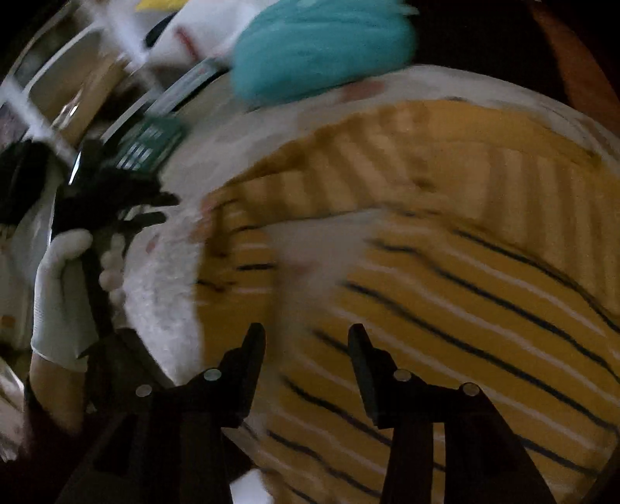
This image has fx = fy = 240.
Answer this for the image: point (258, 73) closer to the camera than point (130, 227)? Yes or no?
no
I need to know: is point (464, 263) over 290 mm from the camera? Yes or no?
no
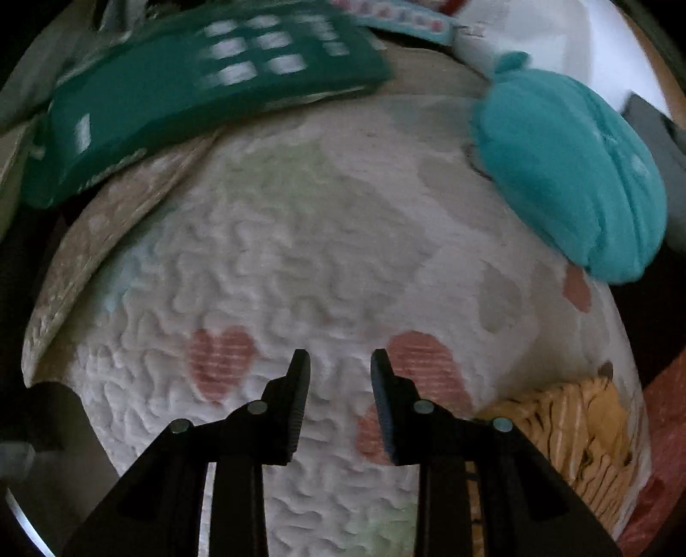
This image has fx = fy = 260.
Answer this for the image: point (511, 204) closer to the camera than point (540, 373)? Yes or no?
no
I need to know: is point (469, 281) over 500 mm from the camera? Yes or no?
no
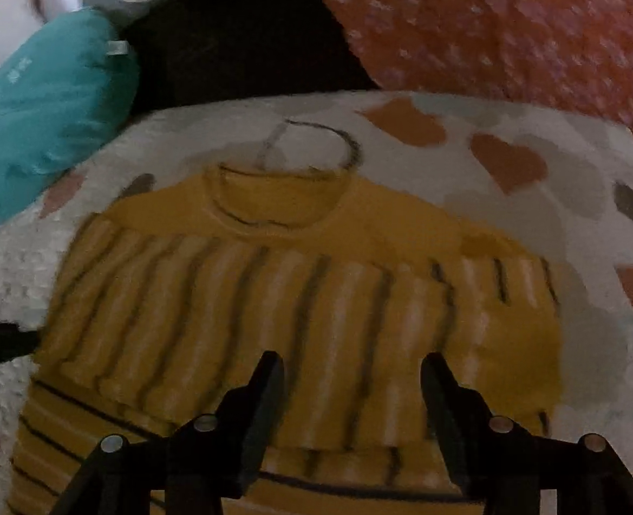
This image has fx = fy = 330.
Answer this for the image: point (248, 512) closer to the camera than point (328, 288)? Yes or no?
yes
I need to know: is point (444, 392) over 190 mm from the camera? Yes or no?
no
